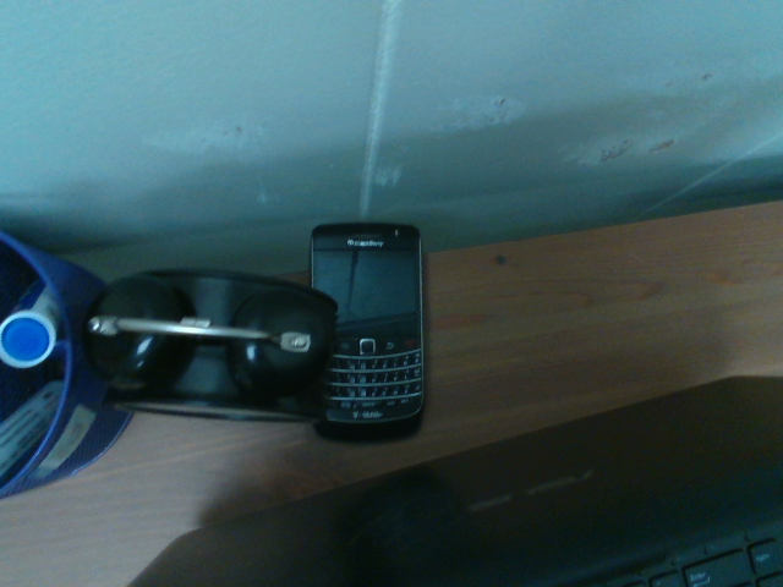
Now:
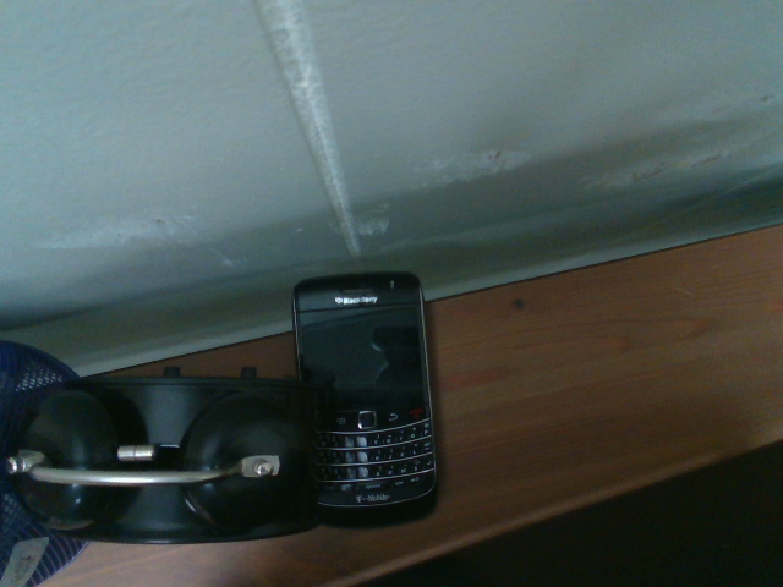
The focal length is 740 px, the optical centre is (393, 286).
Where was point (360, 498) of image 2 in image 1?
[356, 414]
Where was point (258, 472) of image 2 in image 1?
[294, 345]
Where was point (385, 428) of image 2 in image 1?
[382, 355]
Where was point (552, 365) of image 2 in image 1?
[526, 314]
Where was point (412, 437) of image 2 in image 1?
[405, 364]
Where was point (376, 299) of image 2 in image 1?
[382, 243]
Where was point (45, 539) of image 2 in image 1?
[93, 415]
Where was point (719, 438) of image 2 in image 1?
[663, 384]
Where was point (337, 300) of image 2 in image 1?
[348, 242]
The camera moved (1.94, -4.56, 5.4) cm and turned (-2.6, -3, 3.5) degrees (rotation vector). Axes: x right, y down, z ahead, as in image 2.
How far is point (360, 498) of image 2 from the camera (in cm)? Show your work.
Match in image 1: (356, 414)
Lens distortion: small
Corrected for the turn = (356, 414) rotated by (2.6, 3, -3.5) degrees = (402, 380)
Parallax in y = 380 − 498 = -118 px
Pixels from centre = 380 − 286 = 94 px
Depth = (focal length × move down − pixels from centre × move ahead) / parallax = (740 × (-4.56) − 94 × 5.4) / (-118) = (-3374.4 − 507.6) / (-118) = -3882 / (-118) = 32.9 cm
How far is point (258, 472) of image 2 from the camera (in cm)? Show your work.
Match in image 1: (294, 345)
Lens distortion: small
Corrected for the turn = (294, 345) rotated by (2.6, 3, -3.5) degrees = (336, 316)
Parallax in y = 316 − 472 = -156 px
Pixels from centre = 316 − 286 = 30 px
Depth = (focal length × move down − pixels from centre × move ahead) / parallax = (740 × (-4.56) − 30 × 5.4) / (-156) = (-3374.4 − 162) / (-156) = -3536.4 / (-156) = 22.7 cm
